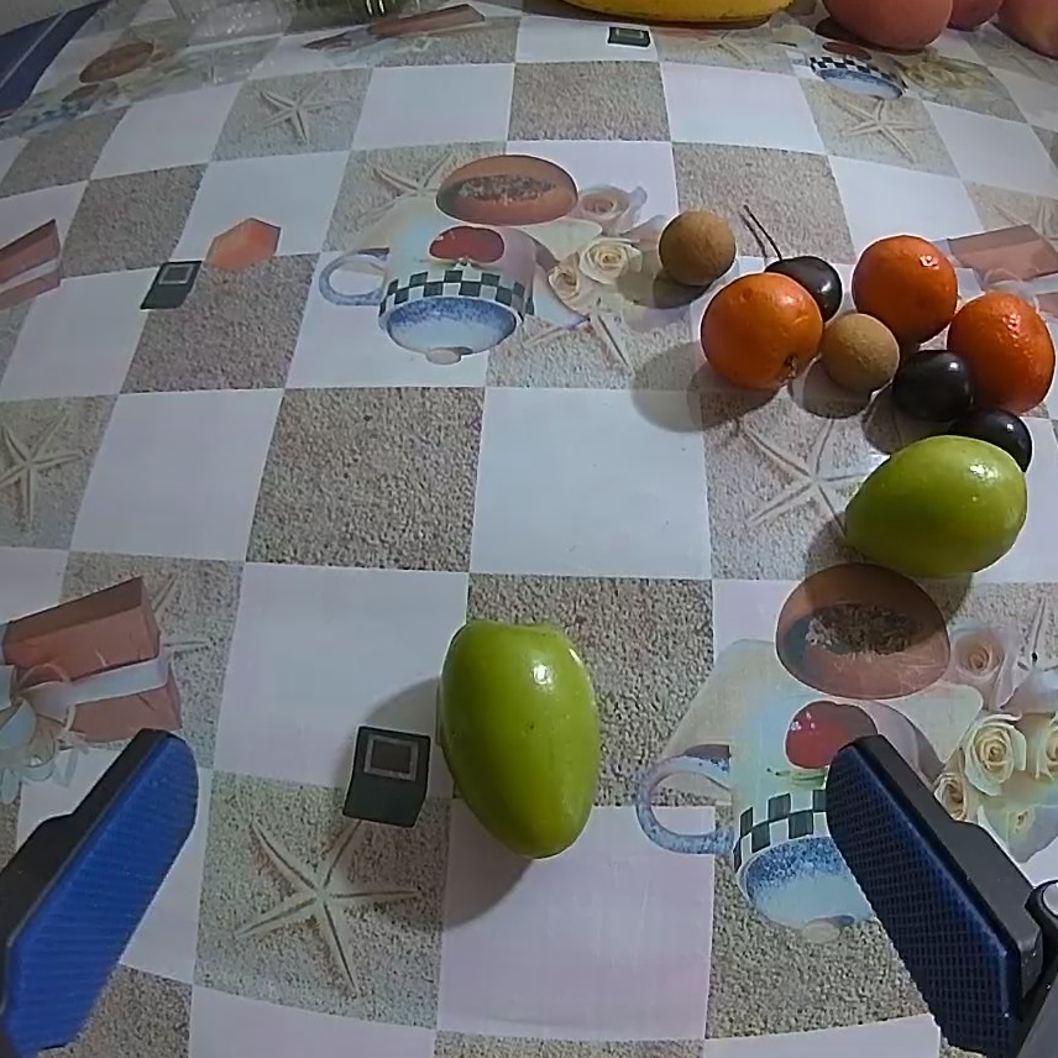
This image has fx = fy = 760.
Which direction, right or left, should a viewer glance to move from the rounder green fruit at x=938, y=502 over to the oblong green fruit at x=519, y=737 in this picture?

left

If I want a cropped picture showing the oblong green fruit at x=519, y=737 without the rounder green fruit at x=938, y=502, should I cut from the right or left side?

right

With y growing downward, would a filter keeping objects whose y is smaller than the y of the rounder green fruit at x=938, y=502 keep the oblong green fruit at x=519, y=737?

no

